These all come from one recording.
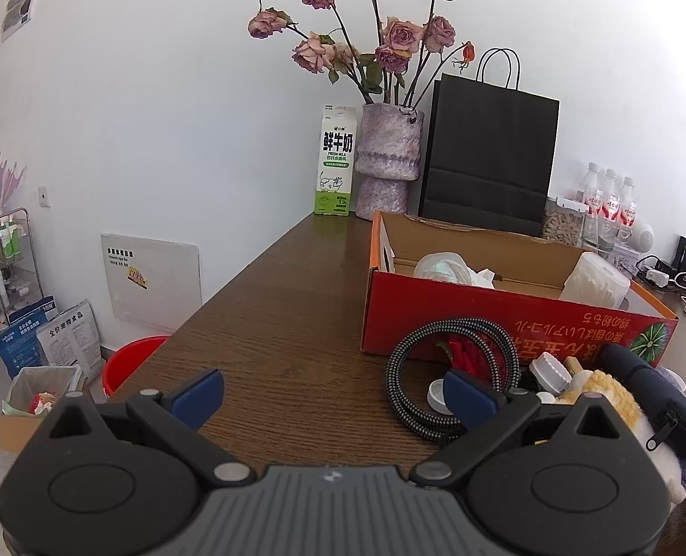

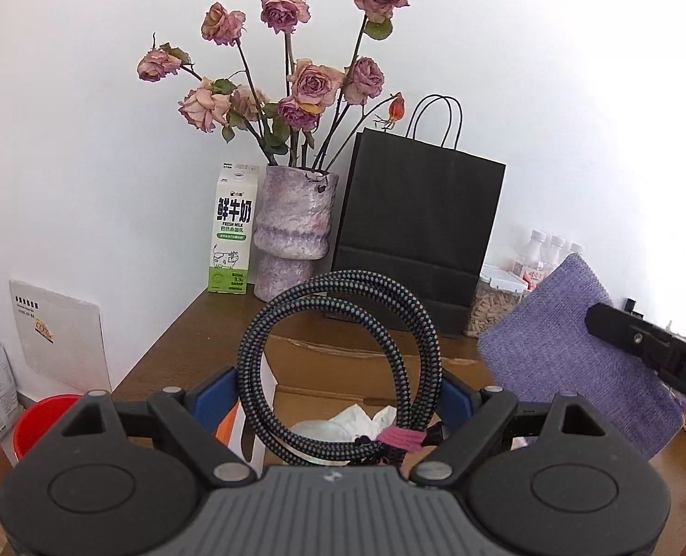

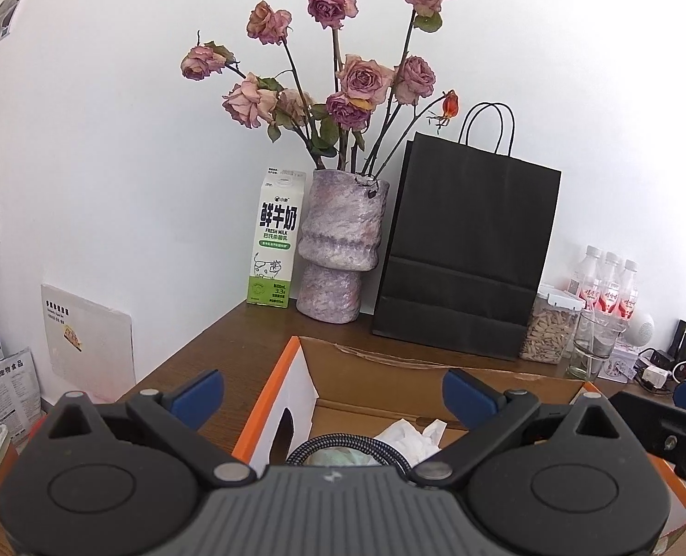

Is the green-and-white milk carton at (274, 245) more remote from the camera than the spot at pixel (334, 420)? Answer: yes
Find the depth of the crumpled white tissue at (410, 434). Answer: 26.1 cm
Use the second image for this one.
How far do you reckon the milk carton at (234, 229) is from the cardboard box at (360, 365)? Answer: 33.8 cm
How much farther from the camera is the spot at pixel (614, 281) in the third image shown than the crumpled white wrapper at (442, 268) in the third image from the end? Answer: 23.2 cm
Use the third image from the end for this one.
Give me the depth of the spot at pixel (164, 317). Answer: 102.8 cm
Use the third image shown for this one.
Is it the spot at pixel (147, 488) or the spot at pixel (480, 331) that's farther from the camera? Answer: the spot at pixel (480, 331)
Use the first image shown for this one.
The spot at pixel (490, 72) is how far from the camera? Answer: 61.0 cm
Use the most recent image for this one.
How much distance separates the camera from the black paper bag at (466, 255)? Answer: 50.7 cm
